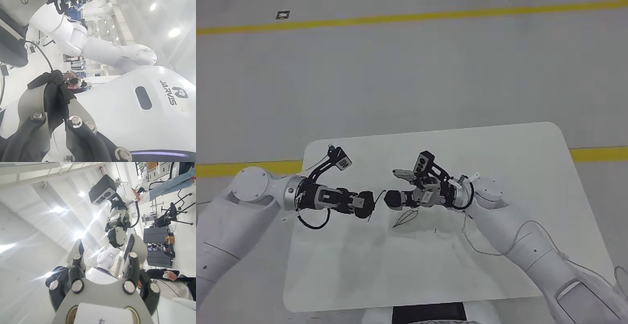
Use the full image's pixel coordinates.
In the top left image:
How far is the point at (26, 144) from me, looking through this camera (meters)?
It's 0.065 m away.

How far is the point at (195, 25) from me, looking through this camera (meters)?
It's 4.520 m away.

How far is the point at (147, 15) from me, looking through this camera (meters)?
It's 5.731 m away.

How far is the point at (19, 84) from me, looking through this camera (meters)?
It's 1.744 m away.

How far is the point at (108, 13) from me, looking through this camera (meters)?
It's 6.115 m away.

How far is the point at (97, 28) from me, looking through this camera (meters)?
It's 5.920 m away.

